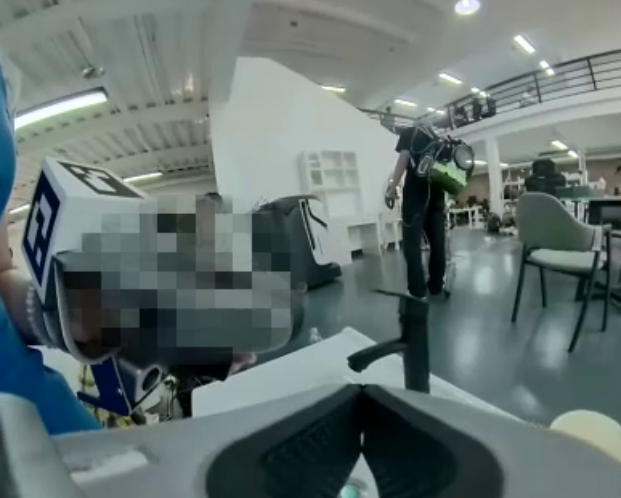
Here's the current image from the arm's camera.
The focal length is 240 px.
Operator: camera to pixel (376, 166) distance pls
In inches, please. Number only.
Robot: 174.3
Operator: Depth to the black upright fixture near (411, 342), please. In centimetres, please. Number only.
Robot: 28.5
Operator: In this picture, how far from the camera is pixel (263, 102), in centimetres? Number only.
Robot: 355.9
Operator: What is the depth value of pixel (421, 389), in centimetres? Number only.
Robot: 28.8
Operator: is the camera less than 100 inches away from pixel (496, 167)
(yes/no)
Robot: no
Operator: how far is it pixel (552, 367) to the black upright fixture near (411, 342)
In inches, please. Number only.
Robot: 43.5
